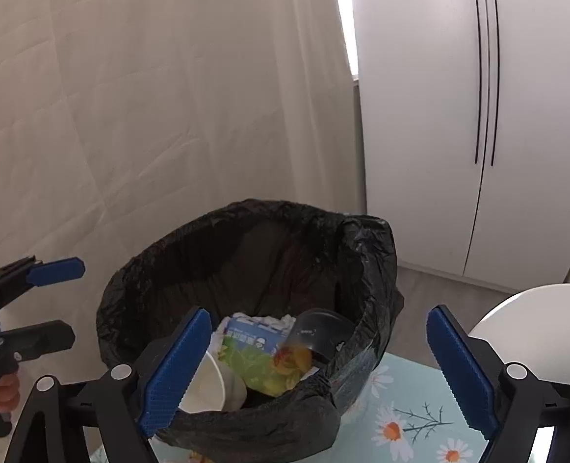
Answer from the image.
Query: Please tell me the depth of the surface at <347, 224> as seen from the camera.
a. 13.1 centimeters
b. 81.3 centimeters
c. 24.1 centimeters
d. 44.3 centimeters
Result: c
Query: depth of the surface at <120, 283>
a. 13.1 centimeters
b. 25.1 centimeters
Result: b
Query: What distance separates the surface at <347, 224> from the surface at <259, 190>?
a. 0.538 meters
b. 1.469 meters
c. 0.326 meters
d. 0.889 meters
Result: a
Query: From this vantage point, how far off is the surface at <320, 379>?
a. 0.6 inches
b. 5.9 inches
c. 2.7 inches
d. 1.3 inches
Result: b
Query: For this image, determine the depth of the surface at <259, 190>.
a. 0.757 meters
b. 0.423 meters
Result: a
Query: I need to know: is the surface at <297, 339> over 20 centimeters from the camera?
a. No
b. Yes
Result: b
